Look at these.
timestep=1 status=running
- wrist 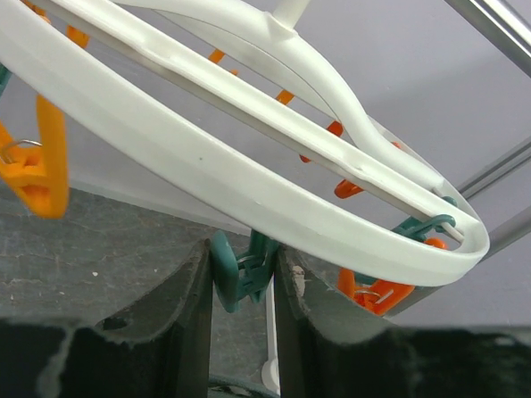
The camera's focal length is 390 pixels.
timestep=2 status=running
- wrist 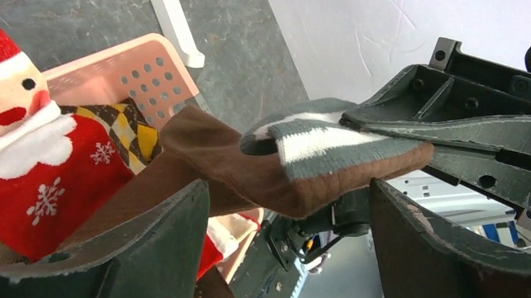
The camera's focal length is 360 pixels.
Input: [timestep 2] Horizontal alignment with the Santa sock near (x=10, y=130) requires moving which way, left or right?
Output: left
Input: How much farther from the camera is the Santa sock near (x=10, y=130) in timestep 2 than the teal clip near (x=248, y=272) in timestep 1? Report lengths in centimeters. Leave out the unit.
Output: 5.8
